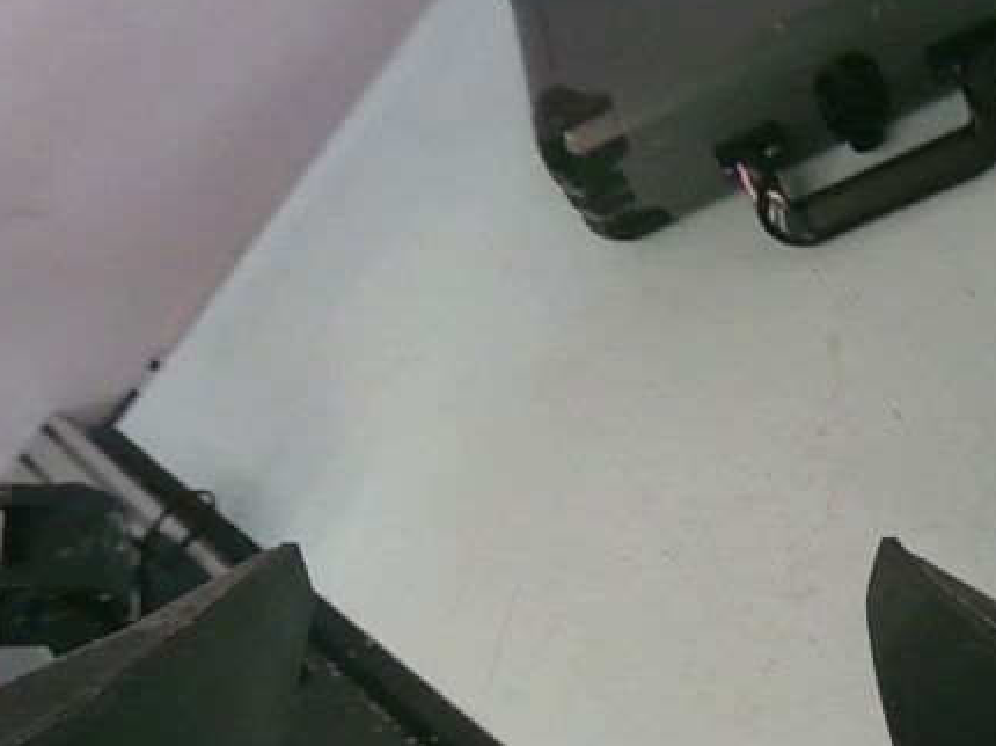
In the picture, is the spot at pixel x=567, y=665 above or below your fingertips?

Below

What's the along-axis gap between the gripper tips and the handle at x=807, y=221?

About 35.8 cm

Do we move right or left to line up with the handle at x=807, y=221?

Right

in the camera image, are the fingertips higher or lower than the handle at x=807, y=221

Lower

